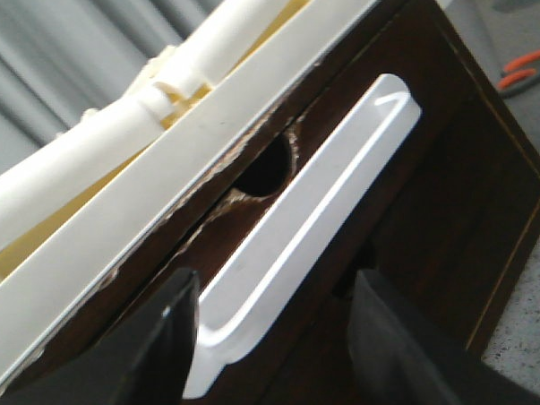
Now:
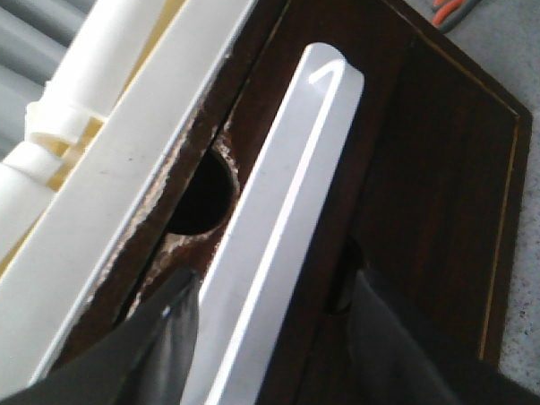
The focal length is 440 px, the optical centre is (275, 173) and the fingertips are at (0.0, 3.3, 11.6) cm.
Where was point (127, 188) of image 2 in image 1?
[214, 144]
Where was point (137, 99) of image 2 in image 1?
[240, 79]
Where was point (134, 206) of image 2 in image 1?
[216, 159]
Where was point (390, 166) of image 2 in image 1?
[420, 193]
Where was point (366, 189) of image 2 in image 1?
[394, 206]
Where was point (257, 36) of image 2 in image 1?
[344, 55]
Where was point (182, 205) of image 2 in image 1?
[249, 170]
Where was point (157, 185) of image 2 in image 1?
[236, 148]
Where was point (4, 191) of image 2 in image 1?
[131, 116]
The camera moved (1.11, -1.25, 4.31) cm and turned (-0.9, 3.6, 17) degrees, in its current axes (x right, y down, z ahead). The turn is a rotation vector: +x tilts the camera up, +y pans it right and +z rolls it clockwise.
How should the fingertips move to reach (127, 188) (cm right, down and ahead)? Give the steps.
Same point in image 1: (214, 144)
Lens distortion: small
Corrected for the turn = (214, 144) rotated by (0.9, -3.6, -17) degrees = (179, 160)
Disparity in x = 179 - 127 = 52 px
Pixels from centre = 179 - 275 = -96 px
Depth = (focal length × move right - pixels from centre × move ahead) / disparity = (440 × 1.11 - (-96) × 4.31) / 52 = (488.4 - (-413.76)) / 52 = 902.16 / 52 = 17.3 cm
Right of the camera = (x - centre x) × depth / focal length = (127 - 275) × 17.3 / 440 = -5.8 cm
Down from the camera = (y - centre y) × depth / focal length = (188 - 173) × 17.3 / 440 = 0.6 cm
From the fingertips = (right, down, depth) - fingertips = (-5.8, 0.6, 17.3) - (0.0, 3.3, 11.6) = (-5.8, -2.7, 5.7) cm
Between the fingers? no
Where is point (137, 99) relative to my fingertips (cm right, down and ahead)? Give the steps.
Same point in image 1: (240, 79)
Lens distortion: small
Corrected for the turn = (240, 79) rotated by (0.9, -3.6, -17) degrees = (185, 90)
Disparity in x = 185 - 137 = 48 px
Pixels from centre = 185 - 275 = -90 px
Depth = (focal length × move right - pixels from centre × move ahead) / disparity = (440 × 1.11 - (-90) × 4.31) / 48 = (488.4 - (-387.9)) / 48 = 876.3 / 48 = 18.3 cm
Right of the camera = (x - centre x) × depth / focal length = (137 - 275) × 18.3 / 440 = -5.7 cm
Down from the camera = (y - centre y) × depth / focal length = (99 - 173) × 18.3 / 440 = -3.1 cm
From the fingertips = (right, down, depth) - fingertips = (-5.7, -3.1, 18.3) - (0.0, 3.3, 11.6) = (-5.7, -6.4, 6.7) cm
Between the fingers? no
